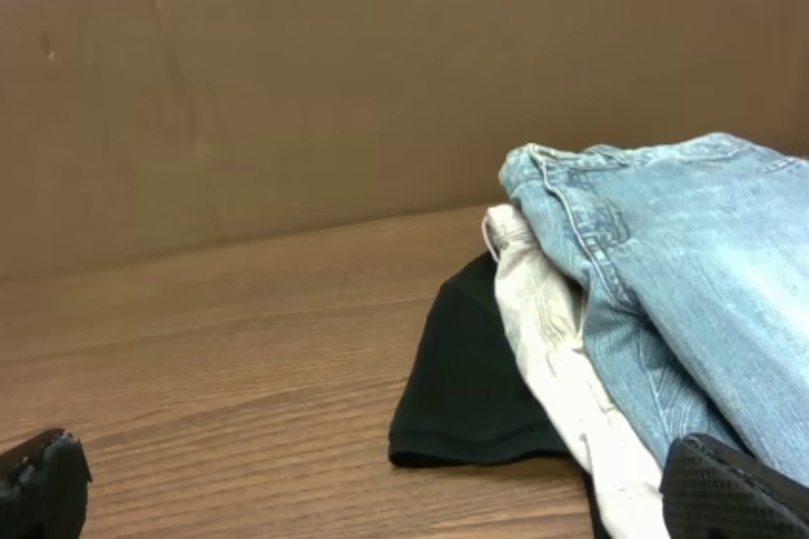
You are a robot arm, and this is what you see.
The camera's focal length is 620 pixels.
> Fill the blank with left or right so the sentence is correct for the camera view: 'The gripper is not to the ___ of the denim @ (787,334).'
Right.
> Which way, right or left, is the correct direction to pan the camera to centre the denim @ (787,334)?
Right.
